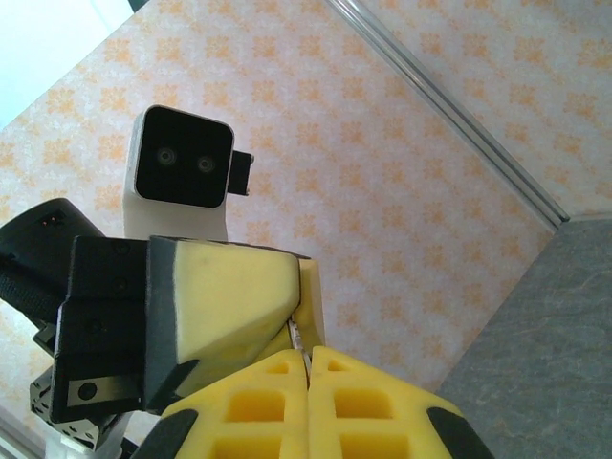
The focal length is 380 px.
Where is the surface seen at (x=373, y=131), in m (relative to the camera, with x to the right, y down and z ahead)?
(0.134, -0.201, 0.790)

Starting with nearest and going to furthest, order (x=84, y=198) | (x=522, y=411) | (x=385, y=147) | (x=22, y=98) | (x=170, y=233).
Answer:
(x=170, y=233), (x=522, y=411), (x=84, y=198), (x=385, y=147), (x=22, y=98)

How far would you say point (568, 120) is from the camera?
64.4 cm

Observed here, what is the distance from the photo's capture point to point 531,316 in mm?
673

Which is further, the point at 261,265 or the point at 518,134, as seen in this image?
the point at 518,134

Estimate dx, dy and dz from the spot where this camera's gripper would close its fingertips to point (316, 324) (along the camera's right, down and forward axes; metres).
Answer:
(0.002, -0.007, 0.014)

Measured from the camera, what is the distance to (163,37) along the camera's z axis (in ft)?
2.38

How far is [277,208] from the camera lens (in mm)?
747

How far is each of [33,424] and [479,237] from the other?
0.93 metres

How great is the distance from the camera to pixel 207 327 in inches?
3.96

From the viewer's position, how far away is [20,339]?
0.66m

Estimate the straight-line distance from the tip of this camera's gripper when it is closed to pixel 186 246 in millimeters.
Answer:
51

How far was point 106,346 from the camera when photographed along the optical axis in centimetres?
13.9

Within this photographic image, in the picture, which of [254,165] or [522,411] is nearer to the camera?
[522,411]

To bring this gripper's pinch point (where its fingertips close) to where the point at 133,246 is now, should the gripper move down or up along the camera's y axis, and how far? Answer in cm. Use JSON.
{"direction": "up", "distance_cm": 2.7}

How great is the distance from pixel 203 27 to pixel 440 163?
0.57 m

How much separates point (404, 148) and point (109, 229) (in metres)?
0.61

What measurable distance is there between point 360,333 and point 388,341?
0.07 meters

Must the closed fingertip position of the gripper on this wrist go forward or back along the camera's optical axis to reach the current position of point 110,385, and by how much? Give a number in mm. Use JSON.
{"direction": "forward", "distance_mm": 47}

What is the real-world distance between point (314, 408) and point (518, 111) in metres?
0.79

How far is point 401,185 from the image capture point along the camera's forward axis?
0.80 meters

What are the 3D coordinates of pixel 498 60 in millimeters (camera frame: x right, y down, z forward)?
(332, -291, 651)

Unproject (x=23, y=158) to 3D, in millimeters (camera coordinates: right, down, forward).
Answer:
(-519, -123, 671)

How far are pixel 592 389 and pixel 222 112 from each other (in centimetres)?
74.6

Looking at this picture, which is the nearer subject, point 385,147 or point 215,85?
point 215,85

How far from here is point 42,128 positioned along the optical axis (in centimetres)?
67.9

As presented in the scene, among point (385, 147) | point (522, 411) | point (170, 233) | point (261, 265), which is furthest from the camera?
point (385, 147)
